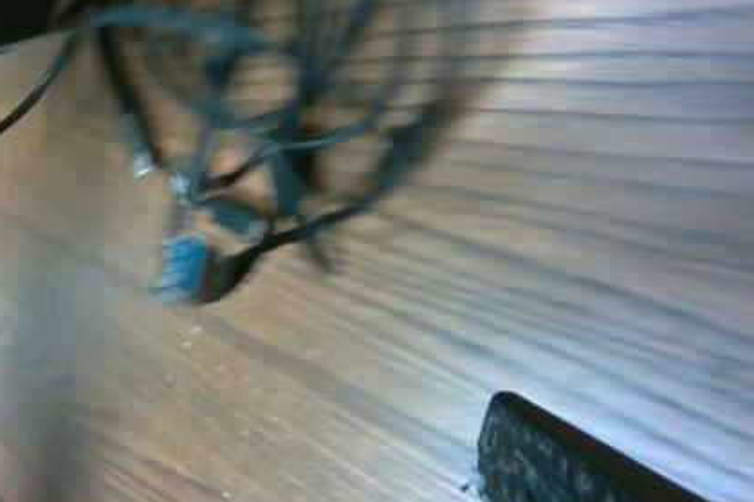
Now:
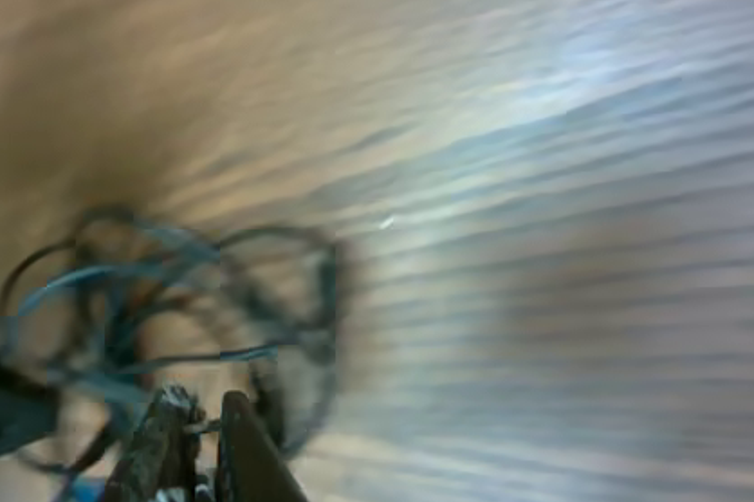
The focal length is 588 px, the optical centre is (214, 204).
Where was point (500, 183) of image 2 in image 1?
out of view
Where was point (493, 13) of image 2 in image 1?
out of view
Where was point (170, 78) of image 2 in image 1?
out of view
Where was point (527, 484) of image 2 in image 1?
out of view
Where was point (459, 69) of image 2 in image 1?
out of view
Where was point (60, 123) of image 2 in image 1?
out of view
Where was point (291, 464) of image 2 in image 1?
[592, 314]
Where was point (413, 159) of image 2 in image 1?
out of view
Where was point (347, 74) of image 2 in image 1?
out of view
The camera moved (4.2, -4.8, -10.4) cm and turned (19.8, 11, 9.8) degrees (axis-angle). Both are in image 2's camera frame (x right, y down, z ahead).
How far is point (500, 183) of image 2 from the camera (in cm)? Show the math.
Match in image 1: out of view, so can't triangulate
Estimated depth ~ 20.5 cm
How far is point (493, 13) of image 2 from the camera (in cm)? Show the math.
Match in image 1: out of view, so can't triangulate
Estimated depth ~ 20.5 cm
